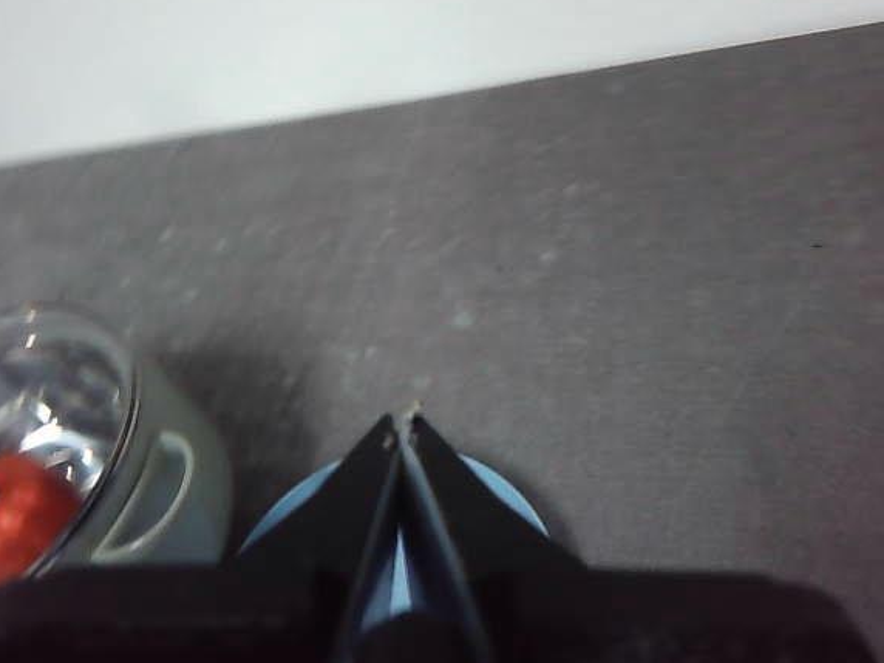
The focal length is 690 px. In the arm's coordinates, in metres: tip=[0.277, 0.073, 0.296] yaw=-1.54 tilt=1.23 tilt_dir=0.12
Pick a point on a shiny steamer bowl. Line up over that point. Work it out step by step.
Shiny steamer bowl: at (34, 380)
Where the gripper would land: below the picture
Offset right in the picture ~ -0.296 m
Offset up in the picture ~ 0.230 m
Picture right, in the arm's axes = (cos(yaw), sin(yaw)) = (cos(-1.54), sin(-1.54)) = (0.031, -1.000)
Picture up, in the arm's axes = (-sin(yaw), cos(yaw)) = (1.000, 0.031)
Move = offset right * picture right + offset up * picture up = -0.296 * (0.031, -1.000) + 0.230 * (1.000, 0.031) = (0.221, 0.303) m
Target = tip + move = (0.277, 0.073) + (0.221, 0.303) = (0.498, 0.376) m
Length of the move = sqrt(0.221**2 + 0.303**2) = 0.375 m
Lined up before the move (within 0.02 m)? 0.375 >= 0.02, so no
